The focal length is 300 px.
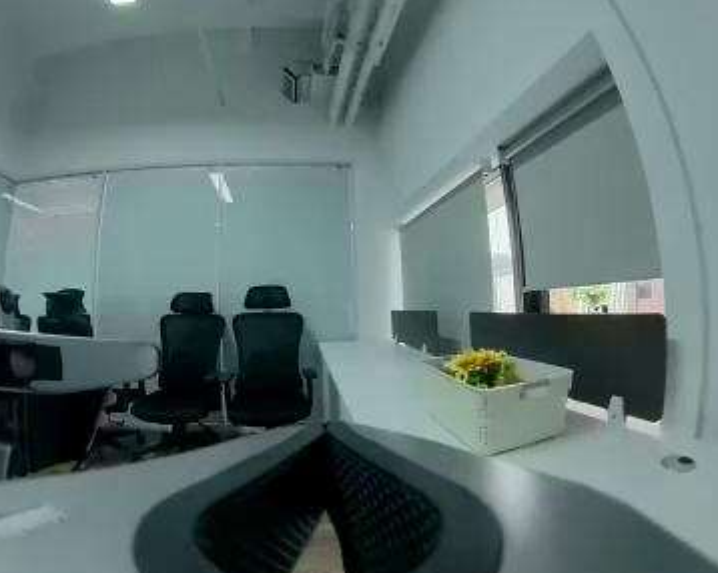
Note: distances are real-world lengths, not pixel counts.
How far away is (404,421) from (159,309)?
2.259 metres

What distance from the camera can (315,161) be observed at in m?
2.515

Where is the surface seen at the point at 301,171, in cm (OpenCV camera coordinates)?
(-49.1, -100.5, 249.7)

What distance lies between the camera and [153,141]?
7.314ft

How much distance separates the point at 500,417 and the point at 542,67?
3.430 ft

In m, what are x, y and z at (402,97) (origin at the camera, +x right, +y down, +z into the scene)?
(0.334, -1.402, 2.018)

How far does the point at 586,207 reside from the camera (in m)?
0.905

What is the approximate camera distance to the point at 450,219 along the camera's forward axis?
5.730 ft

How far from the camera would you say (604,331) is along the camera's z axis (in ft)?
2.007

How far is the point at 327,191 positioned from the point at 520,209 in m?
1.693

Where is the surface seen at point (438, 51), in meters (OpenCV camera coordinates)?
(0.464, -1.322, 1.427)

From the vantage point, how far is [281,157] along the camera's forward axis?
8.062ft

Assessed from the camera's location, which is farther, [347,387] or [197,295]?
[197,295]

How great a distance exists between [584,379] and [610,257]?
0.435 meters

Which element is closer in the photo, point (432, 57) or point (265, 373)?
point (432, 57)

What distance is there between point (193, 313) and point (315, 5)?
9.003 ft

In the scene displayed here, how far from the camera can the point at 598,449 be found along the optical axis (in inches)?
18.39

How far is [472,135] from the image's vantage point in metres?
1.226

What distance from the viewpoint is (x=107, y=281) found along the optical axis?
6.893 ft

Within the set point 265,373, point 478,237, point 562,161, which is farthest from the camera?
point 265,373

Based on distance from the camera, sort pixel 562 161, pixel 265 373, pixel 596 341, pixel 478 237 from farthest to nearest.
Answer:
pixel 265 373, pixel 478 237, pixel 562 161, pixel 596 341

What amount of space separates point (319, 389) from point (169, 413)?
1165mm
